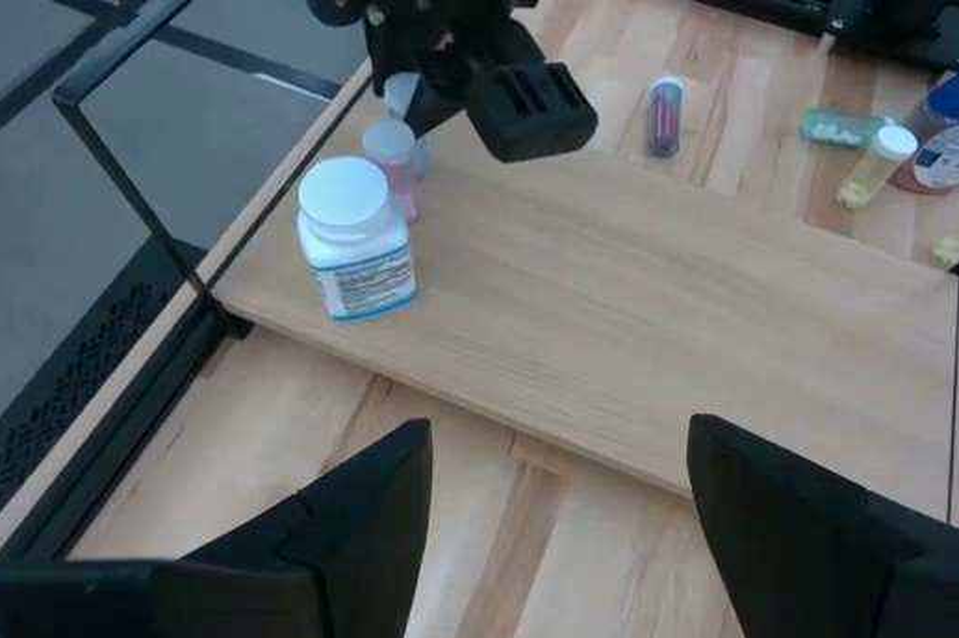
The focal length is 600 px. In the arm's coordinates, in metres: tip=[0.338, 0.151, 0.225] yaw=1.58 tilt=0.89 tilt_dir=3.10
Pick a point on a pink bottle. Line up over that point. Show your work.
Pink bottle: pixel (390, 141)
Spot straight below the gripper: (498, 605)
Error right in the image ≈ -0.062 m
Error up in the image ≈ 0.205 m
Image right, in the arm's axes = (cos(yaw), sin(yaw)) = (cos(1.58), sin(1.58)) = (-0.009, 1.000)
Image up, in the arm's axes = (-sin(yaw), cos(yaw)) = (-1.000, -0.009)
Move = error right · image right + error up · image up = -0.062 · (-0.009, 1.000) + 0.205 · (-1.000, -0.009) = (-0.204, -0.064) m
Target = tip + move = (0.338, 0.151) + (-0.204, -0.064) = (0.134, 0.087) m
Length of the move = √((-0.204)² + (-0.064)²) = 0.214 m
Lined up before the move (within 0.02 m)? 0.214 ≥ 0.02, so no
